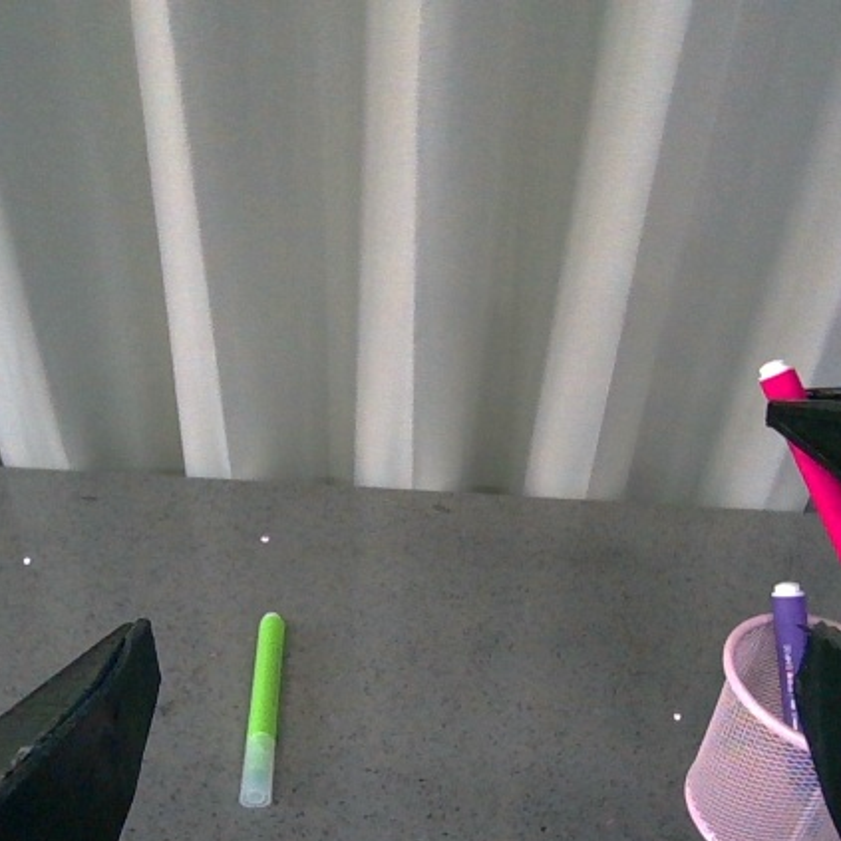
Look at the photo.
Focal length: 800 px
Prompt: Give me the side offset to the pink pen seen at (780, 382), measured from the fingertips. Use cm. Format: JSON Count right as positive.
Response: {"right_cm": 14.5}

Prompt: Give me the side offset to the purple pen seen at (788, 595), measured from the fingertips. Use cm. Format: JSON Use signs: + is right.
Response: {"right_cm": 17.7}

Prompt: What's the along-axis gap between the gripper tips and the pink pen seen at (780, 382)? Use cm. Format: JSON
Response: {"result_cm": 21.8}

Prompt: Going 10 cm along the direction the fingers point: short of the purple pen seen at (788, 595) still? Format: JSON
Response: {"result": true}

